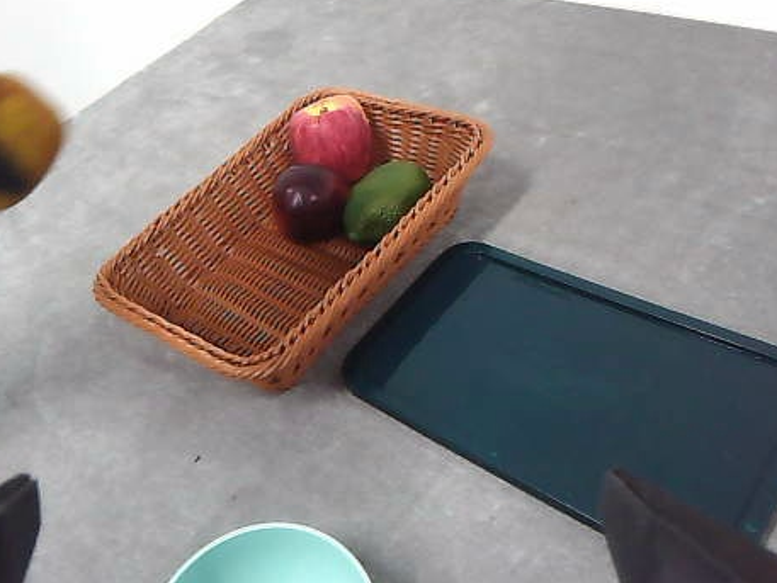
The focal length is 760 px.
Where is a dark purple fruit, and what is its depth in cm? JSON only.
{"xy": [310, 198], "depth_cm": 58.0}
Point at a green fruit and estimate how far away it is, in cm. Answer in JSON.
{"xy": [385, 198], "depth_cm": 56.4}
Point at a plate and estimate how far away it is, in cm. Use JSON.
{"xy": [578, 374], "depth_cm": 48.9}
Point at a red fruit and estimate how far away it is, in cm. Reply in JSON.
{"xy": [334, 133], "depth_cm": 61.5}
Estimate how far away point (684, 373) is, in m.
0.474
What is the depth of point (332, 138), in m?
0.615
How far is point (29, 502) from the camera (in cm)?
12.0
